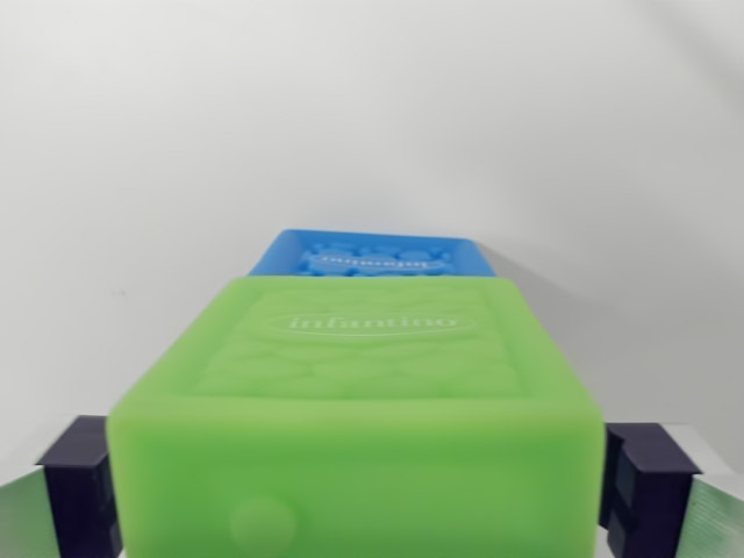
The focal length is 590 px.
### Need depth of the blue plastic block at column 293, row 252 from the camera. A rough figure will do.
14 cm.

